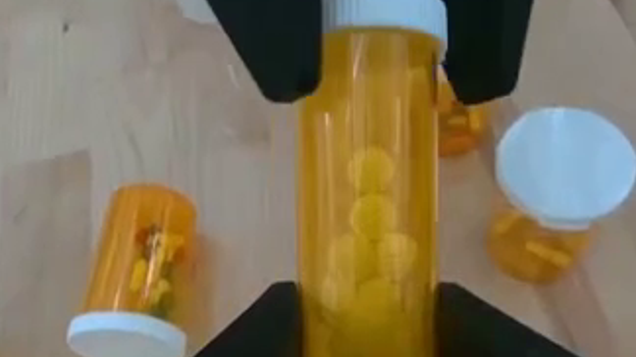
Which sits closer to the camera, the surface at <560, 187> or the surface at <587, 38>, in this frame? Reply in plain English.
Of the surface at <587, 38> and the surface at <560, 187>, the one nearer the lens is the surface at <560, 187>.
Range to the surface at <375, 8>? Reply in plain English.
Judging by eye, the surface at <375, 8> is 95 millimetres from the camera.
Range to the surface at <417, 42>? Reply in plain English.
From the lens, the surface at <417, 42> is about 98 millimetres away.
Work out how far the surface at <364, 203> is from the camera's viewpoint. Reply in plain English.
From where the picture was taken, the surface at <364, 203> is about 94 millimetres away.
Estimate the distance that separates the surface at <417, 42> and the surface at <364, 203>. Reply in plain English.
The surface at <417, 42> and the surface at <364, 203> are 26 millimetres apart.
